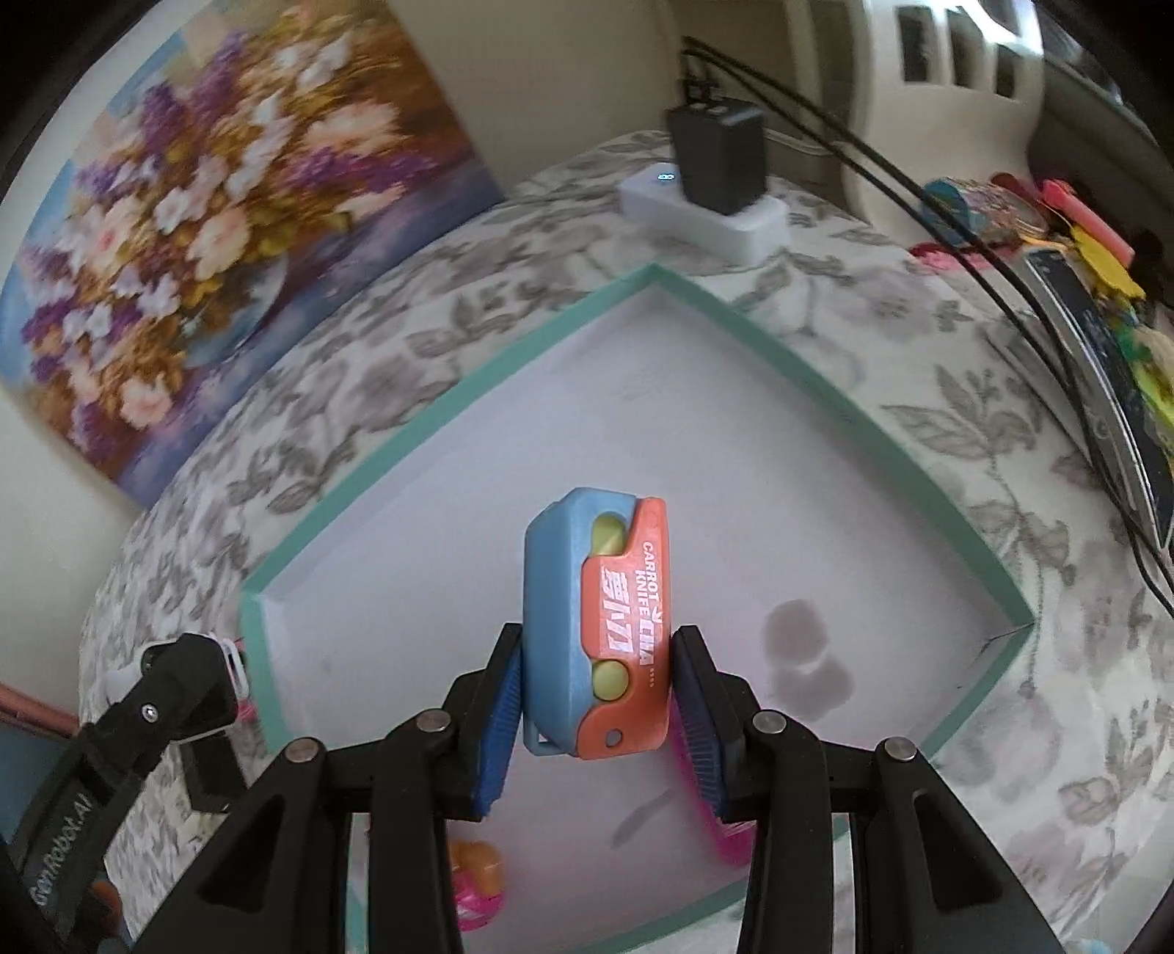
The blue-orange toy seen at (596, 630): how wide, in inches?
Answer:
Edge to edge, the blue-orange toy seen at (596, 630) spans 1.5 inches.
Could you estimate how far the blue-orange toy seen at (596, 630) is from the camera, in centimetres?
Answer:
In this image, the depth of the blue-orange toy seen at (596, 630) is roughly 10.6 centimetres.
